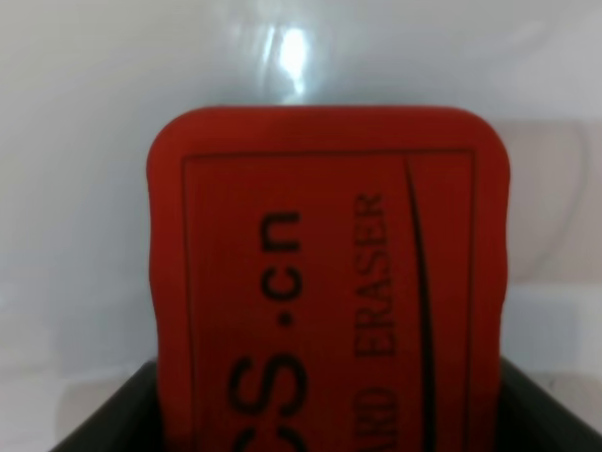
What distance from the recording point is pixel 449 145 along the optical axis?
3.24 inches

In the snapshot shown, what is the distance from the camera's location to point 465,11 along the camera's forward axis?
0.345 feet

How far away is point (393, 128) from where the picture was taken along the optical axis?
0.269 ft

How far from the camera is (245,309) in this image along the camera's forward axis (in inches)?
3.30

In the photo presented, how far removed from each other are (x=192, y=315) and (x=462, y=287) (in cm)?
3.7

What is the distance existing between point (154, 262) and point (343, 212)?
0.086 ft

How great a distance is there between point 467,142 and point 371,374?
3.4 centimetres

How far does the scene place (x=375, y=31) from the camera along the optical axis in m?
0.106

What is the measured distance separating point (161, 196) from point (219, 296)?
1.5cm

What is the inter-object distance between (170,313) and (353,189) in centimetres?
3.0

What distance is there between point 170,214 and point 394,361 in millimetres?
37

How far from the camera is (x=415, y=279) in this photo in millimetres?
84

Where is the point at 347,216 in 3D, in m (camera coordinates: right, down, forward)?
(0.006, -0.001, 0.083)

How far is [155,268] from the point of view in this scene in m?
0.083

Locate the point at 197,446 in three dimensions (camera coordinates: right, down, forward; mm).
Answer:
(-14, 31, 87)

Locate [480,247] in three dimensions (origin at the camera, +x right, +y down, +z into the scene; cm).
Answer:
(2.4, 0.3, 8.4)

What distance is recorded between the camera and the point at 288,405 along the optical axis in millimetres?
86

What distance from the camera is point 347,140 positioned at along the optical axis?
0.082 metres
